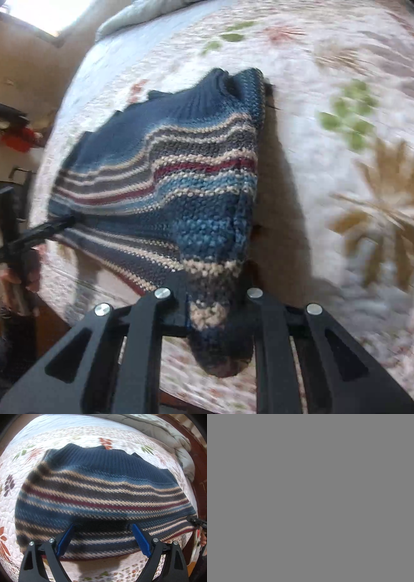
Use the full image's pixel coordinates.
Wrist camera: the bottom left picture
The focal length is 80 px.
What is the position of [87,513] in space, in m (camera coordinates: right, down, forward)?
(-0.022, 0.016, 0.109)

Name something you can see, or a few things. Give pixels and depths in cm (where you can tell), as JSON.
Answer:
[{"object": "grey duvet", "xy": [161, 429]}, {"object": "small striped knit sweater", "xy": [101, 496], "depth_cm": 11.9}]

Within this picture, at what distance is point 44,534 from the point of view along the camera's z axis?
0.090 m

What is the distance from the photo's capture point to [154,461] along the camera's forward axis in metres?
0.271

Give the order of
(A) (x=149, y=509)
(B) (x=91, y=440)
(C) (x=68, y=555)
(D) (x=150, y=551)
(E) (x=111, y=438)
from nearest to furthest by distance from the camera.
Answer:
(D) (x=150, y=551) < (C) (x=68, y=555) < (A) (x=149, y=509) < (B) (x=91, y=440) < (E) (x=111, y=438)

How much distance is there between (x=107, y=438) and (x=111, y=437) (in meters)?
0.036

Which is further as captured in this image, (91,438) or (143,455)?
(143,455)

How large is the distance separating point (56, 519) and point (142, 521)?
137 mm

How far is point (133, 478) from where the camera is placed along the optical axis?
5.52 inches

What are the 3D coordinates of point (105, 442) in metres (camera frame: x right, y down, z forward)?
(0.008, -0.223, 0.239)

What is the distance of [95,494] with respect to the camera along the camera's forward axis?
4.66 inches

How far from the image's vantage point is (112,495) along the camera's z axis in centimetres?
12.2

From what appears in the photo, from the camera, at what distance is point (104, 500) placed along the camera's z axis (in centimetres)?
11.8

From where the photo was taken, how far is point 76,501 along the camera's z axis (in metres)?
0.110

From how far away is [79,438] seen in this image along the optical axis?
22.3cm

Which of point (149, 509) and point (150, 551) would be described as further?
point (149, 509)

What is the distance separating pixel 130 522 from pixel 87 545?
7.6cm

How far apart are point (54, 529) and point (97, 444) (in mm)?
280
